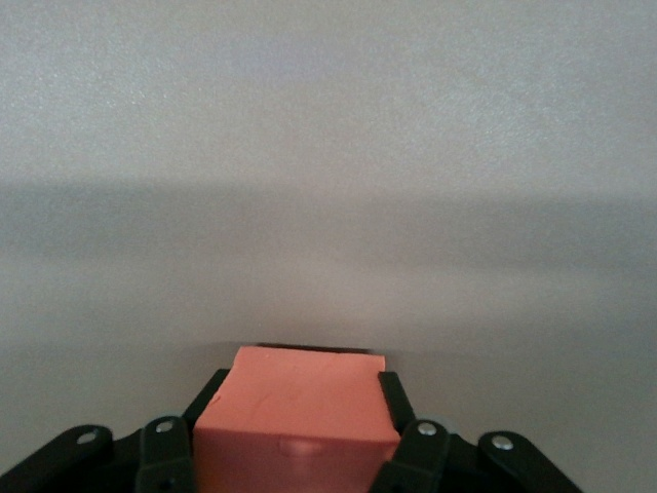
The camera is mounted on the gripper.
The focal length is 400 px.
Which is closer to where the photo was taken from, pixel column 361, row 55 or the orange block at column 296, row 421?
A) the orange block at column 296, row 421
B) pixel column 361, row 55
Answer: A
If I'm looking through this camera, how far away is pixel column 388, row 285?
A) 260 mm
B) 167 mm
Answer: B
Estimate depth: pixel column 514, row 141.
A) 34 mm
B) 73 mm
C) 154 mm
D) 328 mm
Answer: C
Need depth of pixel column 605, row 40 from the camera.
A) 69 mm
B) 313 mm
C) 147 mm
D) 668 mm
Answer: C
what depth is pixel column 419, row 126 at
A) 153 mm
B) 78 mm
Answer: A
